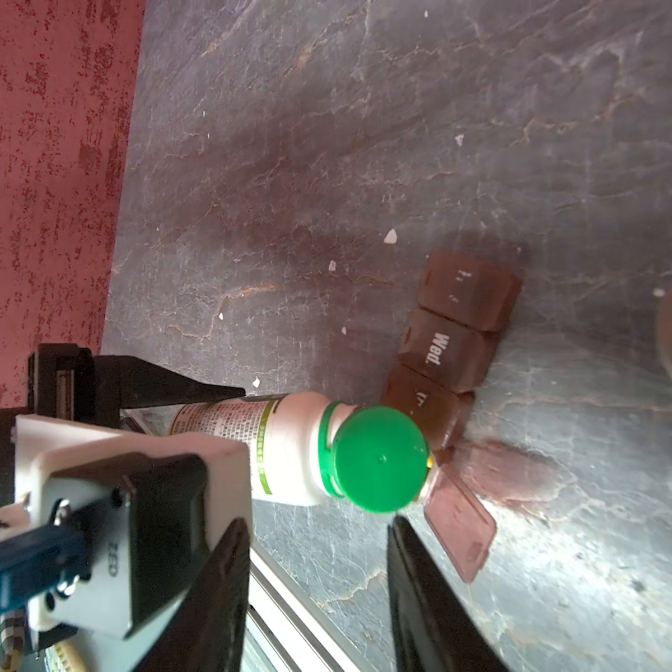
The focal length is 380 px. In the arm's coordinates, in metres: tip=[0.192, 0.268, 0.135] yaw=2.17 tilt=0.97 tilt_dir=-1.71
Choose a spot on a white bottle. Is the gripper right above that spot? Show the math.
White bottle: pixel (328, 449)
Going straight down, the gripper lands at: (502, 463)
Error right in the picture ≈ -0.043 m
Error up in the picture ≈ 0.009 m
Picture right, in the arm's axes = (cos(yaw), sin(yaw)) = (cos(2.17), sin(2.17)) = (-0.564, 0.826)
Picture up, in the arm's axes = (-sin(yaw), cos(yaw)) = (-0.826, -0.564)
Move = error right * picture right + error up * picture up = -0.043 * (-0.564, 0.826) + 0.009 * (-0.826, -0.564) = (0.017, -0.041) m
New position = tip + move = (0.192, 0.268) + (0.017, -0.041) = (0.209, 0.227) m
Distance to move = sqrt(0.017^2 + (-0.041)^2) = 0.044 m
Lined up (within 0.02 m)? 0.044 >= 0.02, so no
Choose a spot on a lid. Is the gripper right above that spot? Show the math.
Lid: pixel (377, 446)
Going straight down, the gripper lands at: (502, 463)
Error right in the picture ≈ -0.023 m
Error up in the picture ≈ 0.012 m
Picture right, in the arm's axes = (cos(yaw), sin(yaw)) = (cos(2.17), sin(2.17)) = (-0.564, 0.826)
Picture up, in the arm's axes = (-sin(yaw), cos(yaw)) = (-0.826, -0.564)
Move = error right * picture right + error up * picture up = -0.023 * (-0.564, 0.826) + 0.012 * (-0.826, -0.564) = (0.003, -0.026) m
New position = tip + move = (0.192, 0.268) + (0.003, -0.026) = (0.195, 0.242) m
Distance to move = sqrt(0.003^2 + (-0.026)^2) = 0.026 m
Lined up (within 0.02 m)? 0.026 >= 0.02, so no
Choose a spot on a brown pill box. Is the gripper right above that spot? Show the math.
Brown pill box: pixel (470, 290)
Going straight down, the gripper lands at: (502, 463)
Error right in the picture ≈ 0.000 m
Error up in the picture ≈ 0.075 m
Picture right, in the arm's axes = (cos(yaw), sin(yaw)) = (cos(2.17), sin(2.17)) = (-0.564, 0.826)
Picture up, in the arm's axes = (-sin(yaw), cos(yaw)) = (-0.826, -0.564)
Move = error right * picture right + error up * picture up = 0.000 * (-0.564, 0.826) + 0.075 * (-0.826, -0.564) = (-0.062, -0.042) m
New position = tip + move = (0.192, 0.268) + (-0.062, -0.042) = (0.130, 0.226) m
Distance to move = sqrt((-0.062)^2 + (-0.042)^2) = 0.075 m
Lined up (within 0.02 m)? 0.075 >= 0.02, so no
